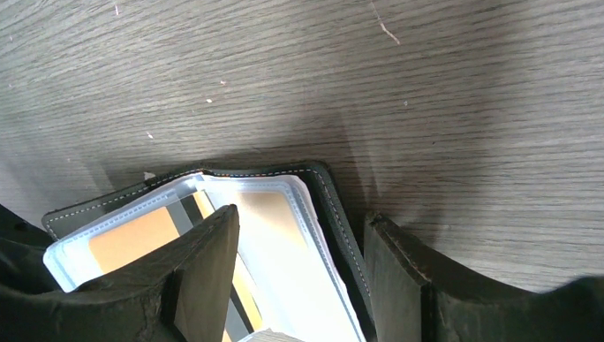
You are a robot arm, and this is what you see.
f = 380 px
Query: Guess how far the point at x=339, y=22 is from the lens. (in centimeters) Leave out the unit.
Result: 11.7
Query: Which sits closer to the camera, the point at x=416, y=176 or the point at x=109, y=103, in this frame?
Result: point at x=416, y=176
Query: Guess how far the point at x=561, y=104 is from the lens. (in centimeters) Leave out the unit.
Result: 10.2
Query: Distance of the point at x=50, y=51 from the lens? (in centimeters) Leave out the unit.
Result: 18.2
